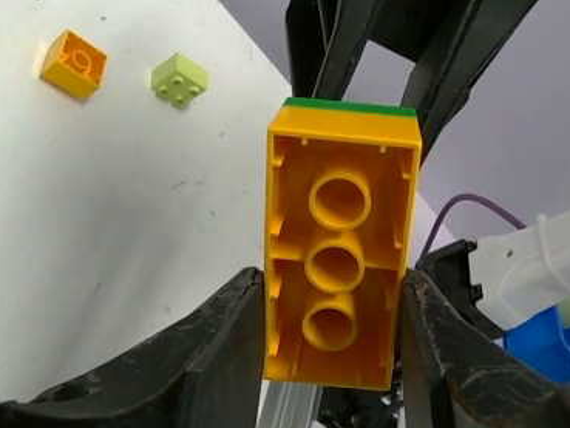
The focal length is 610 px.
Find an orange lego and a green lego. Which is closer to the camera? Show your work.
Orange lego: pixel (343, 161), depth ≈ 13.3 cm
Green lego: pixel (178, 81), depth ≈ 47.5 cm
Depths: 13.3 < 47.5
Closer to the camera: orange lego
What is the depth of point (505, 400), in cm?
7.0
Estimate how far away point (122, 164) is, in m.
0.430
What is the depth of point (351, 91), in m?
0.735
